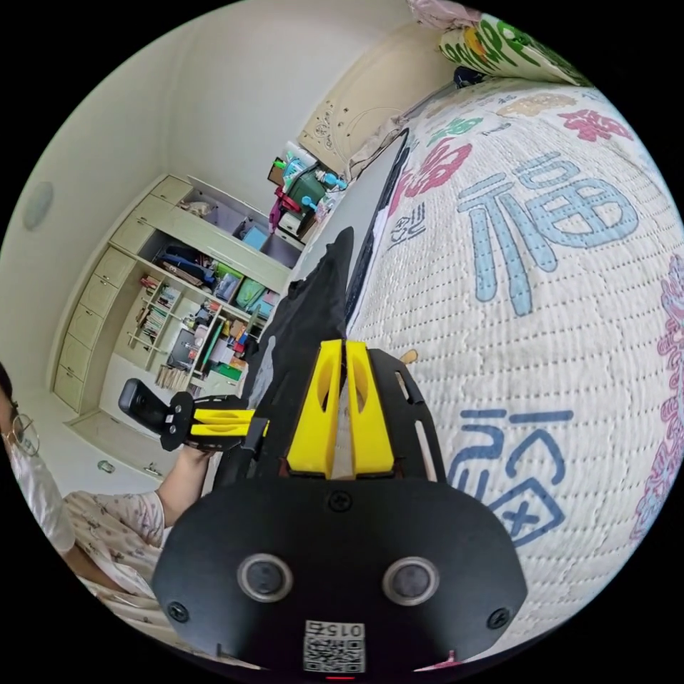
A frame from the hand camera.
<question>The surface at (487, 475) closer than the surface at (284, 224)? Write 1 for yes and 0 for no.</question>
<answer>1</answer>
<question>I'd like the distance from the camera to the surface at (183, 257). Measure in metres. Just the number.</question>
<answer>2.55</answer>
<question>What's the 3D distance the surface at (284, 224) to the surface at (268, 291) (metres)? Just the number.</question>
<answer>1.25</answer>
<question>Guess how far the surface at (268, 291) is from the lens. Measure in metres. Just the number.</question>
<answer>3.30</answer>
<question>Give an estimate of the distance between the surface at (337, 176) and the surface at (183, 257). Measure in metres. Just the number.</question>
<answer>2.81</answer>
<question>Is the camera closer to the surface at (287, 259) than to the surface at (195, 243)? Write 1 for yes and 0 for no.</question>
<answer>0</answer>
